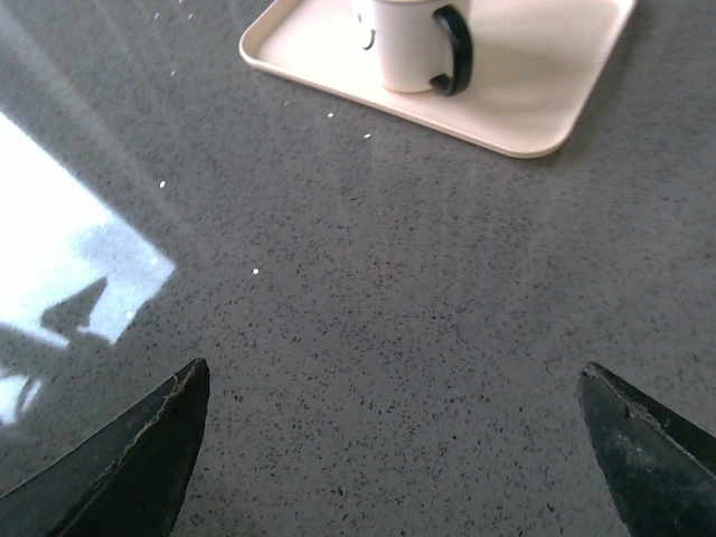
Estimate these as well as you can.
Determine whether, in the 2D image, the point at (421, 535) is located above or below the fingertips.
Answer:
Below.
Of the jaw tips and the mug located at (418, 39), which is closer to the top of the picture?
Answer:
The mug located at (418, 39).
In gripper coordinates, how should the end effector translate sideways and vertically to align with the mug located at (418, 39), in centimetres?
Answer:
3.0 centimetres to the right, 5.7 centimetres up.
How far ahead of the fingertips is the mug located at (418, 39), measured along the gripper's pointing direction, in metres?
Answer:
0.250 metres.
